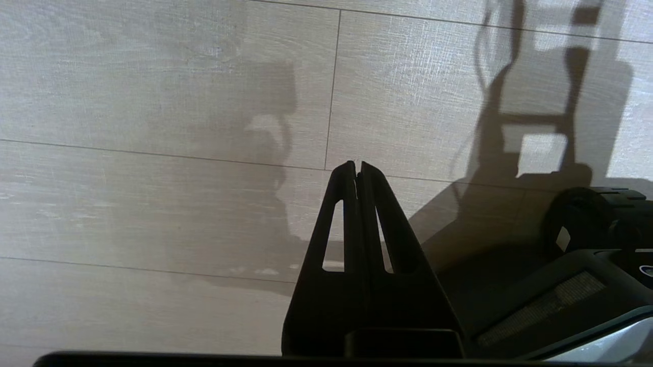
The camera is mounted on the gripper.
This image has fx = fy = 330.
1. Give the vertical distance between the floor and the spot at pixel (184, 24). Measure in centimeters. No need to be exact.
0 centimetres
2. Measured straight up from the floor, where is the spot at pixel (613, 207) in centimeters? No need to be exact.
9 centimetres
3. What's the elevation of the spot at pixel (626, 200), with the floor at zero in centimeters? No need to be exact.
8 centimetres
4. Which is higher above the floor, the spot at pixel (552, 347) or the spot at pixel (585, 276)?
The spot at pixel (552, 347)
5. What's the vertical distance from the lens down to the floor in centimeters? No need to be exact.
42 centimetres
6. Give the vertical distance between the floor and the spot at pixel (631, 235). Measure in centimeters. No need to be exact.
14 centimetres
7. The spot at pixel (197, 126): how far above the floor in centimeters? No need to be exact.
0 centimetres
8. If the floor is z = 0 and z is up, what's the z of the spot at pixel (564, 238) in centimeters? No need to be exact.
6 centimetres
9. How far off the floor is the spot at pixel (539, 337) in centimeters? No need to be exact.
22 centimetres
